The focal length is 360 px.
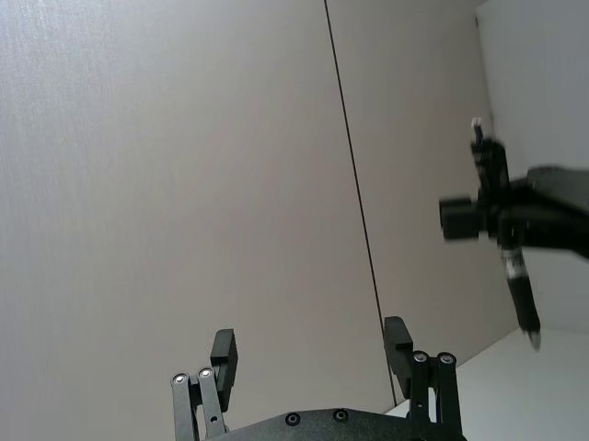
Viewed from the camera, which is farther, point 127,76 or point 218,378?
point 127,76

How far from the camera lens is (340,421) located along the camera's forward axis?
0.390ft

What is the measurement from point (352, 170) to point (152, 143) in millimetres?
293

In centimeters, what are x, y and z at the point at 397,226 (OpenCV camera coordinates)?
(16.8, 1.9, 60.2)

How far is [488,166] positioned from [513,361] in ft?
1.973

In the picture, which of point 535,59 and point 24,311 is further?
point 535,59

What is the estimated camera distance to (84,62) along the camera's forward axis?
1.210 ft

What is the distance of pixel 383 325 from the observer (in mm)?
567

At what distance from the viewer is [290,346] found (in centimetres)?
47.6

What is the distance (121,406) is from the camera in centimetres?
36.5

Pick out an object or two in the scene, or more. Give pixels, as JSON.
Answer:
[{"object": "dark pen", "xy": [509, 257]}]

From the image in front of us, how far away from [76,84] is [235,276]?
266 millimetres

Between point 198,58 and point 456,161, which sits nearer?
point 198,58

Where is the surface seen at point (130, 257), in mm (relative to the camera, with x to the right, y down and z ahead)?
(-174, 45, 380)

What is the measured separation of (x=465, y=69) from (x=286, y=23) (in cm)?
43.3

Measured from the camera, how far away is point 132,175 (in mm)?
387

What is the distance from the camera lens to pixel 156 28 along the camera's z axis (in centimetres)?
41.0

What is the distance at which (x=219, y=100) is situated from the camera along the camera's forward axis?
1.464ft
